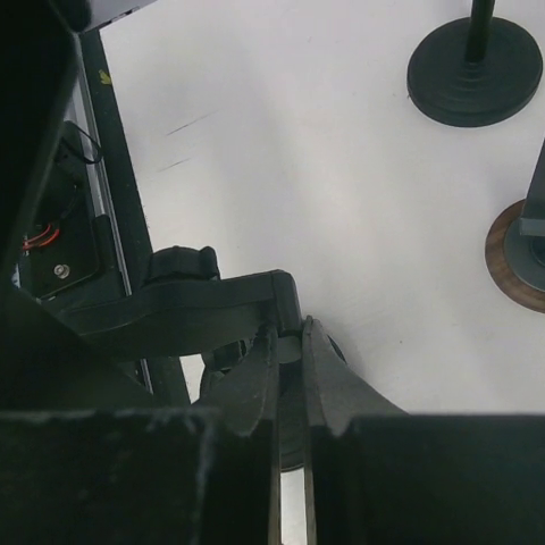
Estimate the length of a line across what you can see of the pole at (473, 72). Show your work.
Actual size ≈ 11.4 cm
Edges: (429, 117), (520, 26)
Apparent size = √((520 − 429)² + (117 − 26)²) = 129 px
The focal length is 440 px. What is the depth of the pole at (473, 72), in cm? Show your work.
Depth = focal length × actual size / apparent size = 440 × 11.4 / 129 = 38.9 cm
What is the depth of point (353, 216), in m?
0.375
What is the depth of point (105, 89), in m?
0.508
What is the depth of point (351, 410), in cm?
7.7
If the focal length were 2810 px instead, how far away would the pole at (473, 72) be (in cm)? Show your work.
Depth = focal length × actual size / apparent size = 2810 × 11.4 / 129 = 248.3 cm
